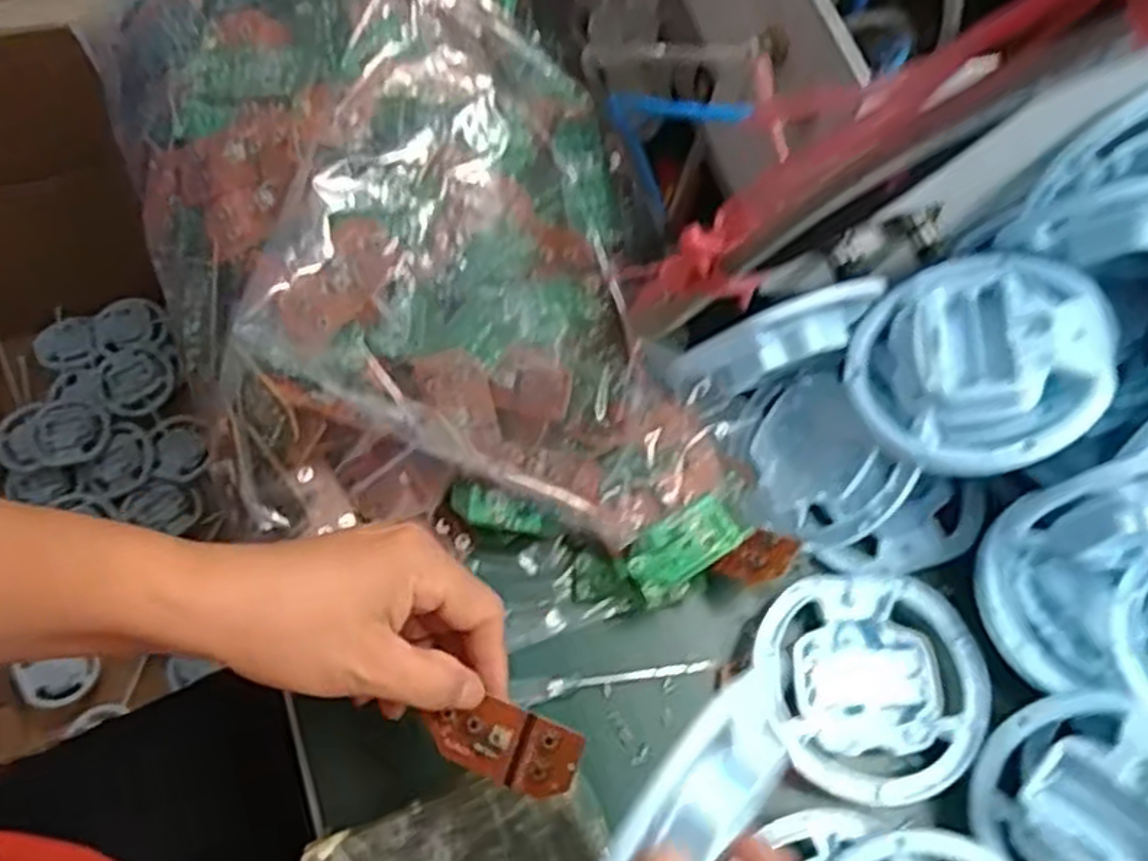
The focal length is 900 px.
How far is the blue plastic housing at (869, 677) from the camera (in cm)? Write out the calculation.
Edges: (749, 668), (987, 668)
Real span ≈ 11.2 cm
Span in the image = 987 − 749 = 238 px
Distance = focal length × real span ÷ span in the image = 900 × 11.2 ÷ 238 = 42.4 cm
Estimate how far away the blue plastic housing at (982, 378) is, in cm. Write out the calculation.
Edges: (843, 364), (1118, 364)
Real span ≈ 12.0 cm
Span in the image = 1118 − 843 = 275 px
Distance = focal length × real span ÷ span in the image = 900 × 12.0 ÷ 275 = 39.3 cm
